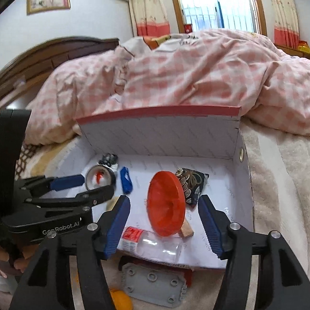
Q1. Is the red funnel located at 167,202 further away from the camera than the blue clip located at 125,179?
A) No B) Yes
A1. A

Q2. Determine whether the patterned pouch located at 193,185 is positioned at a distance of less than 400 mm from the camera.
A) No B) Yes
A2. B

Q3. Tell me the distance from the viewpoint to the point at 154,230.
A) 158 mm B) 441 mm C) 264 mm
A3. A

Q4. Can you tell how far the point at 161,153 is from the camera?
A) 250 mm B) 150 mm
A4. A

